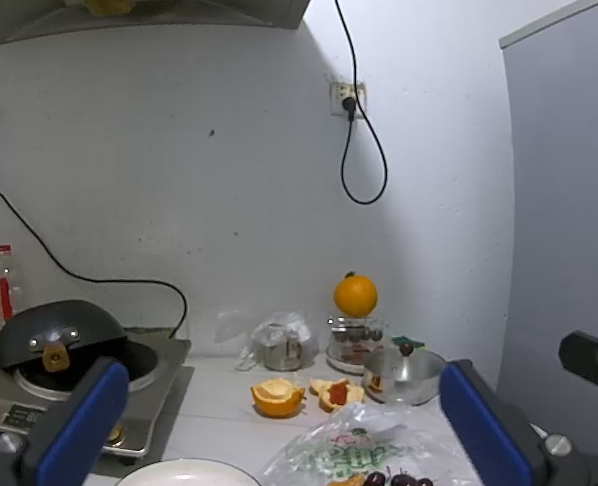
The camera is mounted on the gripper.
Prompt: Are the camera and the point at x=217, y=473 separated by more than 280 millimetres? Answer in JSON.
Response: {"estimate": true}

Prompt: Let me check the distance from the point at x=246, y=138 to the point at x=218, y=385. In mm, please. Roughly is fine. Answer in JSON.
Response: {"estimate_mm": 556}

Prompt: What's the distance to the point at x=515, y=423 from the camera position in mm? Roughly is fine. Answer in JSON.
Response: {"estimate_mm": 74}

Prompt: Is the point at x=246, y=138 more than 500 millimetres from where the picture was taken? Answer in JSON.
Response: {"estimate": true}

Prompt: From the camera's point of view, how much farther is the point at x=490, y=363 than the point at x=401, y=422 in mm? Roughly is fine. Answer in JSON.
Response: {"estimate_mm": 570}

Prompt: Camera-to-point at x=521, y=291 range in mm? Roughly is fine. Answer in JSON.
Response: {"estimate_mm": 762}

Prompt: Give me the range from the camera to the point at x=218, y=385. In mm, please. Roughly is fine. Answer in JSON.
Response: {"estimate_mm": 722}

